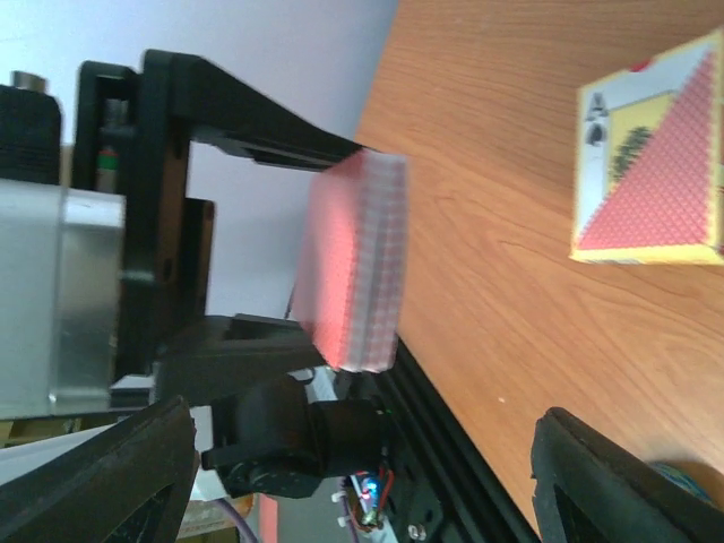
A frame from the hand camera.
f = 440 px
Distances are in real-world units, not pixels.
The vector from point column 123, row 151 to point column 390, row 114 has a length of 353 millimeters.
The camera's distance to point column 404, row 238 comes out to 127 millimeters.
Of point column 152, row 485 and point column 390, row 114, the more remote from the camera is point column 390, row 114.
